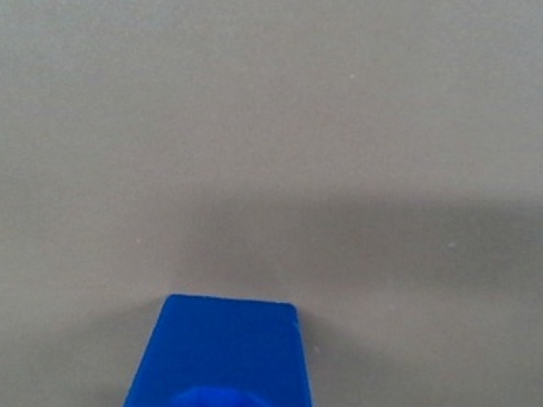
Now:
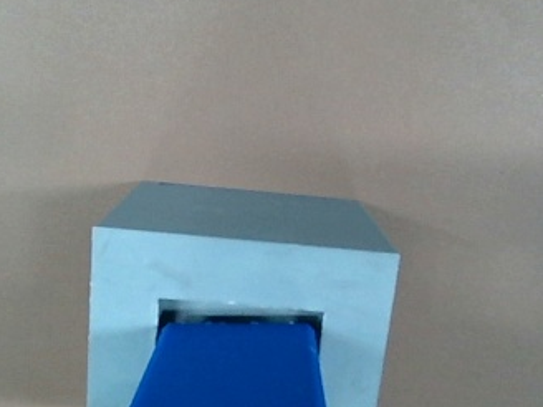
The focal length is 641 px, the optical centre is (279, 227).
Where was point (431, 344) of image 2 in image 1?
out of view
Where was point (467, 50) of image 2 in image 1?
out of view
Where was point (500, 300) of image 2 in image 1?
out of view
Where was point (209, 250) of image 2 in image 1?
out of view
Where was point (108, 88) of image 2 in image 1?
out of view
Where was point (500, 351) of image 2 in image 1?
out of view
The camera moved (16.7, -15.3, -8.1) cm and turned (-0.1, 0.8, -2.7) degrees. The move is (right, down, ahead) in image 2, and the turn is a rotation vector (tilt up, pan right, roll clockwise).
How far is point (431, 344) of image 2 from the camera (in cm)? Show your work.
Same point in image 1: out of view, so can't triangulate
Depth ≈ 28.2 cm
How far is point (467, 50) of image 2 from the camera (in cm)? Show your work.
Same point in image 1: out of view, so can't triangulate
Depth ≈ 25.3 cm
